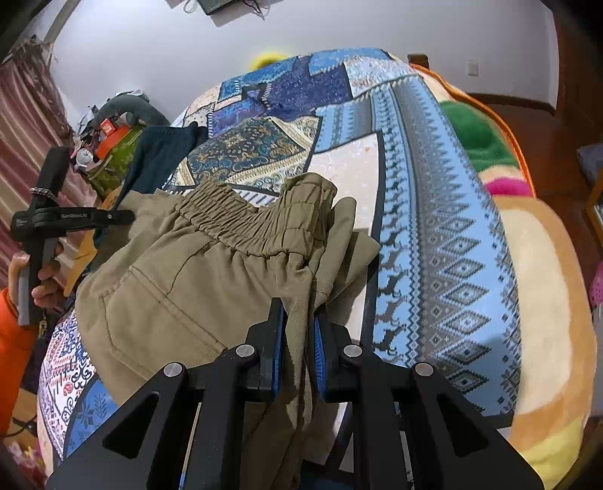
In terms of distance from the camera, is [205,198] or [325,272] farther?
[205,198]

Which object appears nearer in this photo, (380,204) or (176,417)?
(176,417)

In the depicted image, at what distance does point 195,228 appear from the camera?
0.544 feet

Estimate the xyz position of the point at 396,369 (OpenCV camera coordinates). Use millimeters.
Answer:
(35, 41, 67)

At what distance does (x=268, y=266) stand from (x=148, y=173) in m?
0.454

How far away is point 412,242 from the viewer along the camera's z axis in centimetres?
13.2

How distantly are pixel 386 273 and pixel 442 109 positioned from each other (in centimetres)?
21.9

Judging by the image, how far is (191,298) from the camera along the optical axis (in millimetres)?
128

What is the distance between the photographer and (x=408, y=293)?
116mm

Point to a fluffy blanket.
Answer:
(528, 264)

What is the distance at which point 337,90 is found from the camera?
0.354 metres

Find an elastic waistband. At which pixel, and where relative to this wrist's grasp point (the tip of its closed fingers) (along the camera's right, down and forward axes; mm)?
[225, 215], offset (-53, -63, 39)

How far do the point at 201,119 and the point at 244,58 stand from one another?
87.5 cm

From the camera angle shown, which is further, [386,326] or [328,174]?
[328,174]

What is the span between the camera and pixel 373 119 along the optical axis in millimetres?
256

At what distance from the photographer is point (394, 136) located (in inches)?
8.44

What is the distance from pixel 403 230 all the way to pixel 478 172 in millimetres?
98

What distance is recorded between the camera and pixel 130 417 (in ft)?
0.130

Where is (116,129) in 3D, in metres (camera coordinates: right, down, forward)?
(-1.207, -0.820, 1.069)
